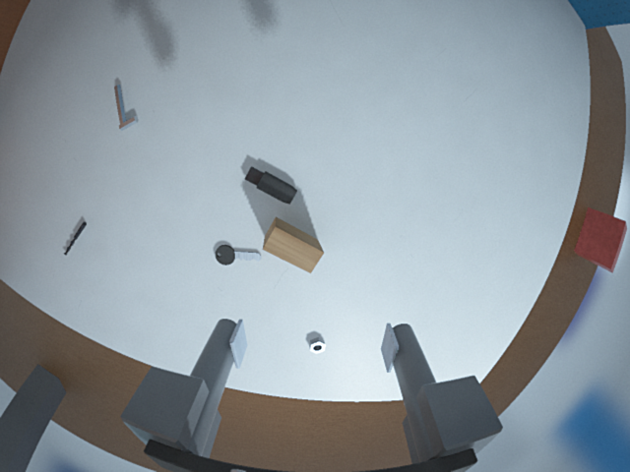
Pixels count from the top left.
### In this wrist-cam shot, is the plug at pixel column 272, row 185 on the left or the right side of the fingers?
left

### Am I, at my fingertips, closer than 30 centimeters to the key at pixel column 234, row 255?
yes

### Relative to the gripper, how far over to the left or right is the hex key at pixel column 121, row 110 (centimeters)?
left by 17.5 centimeters

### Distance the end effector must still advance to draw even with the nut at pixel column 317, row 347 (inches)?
4.6 inches

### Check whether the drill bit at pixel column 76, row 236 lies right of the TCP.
no

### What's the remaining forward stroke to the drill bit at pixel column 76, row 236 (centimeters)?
7.4 centimeters

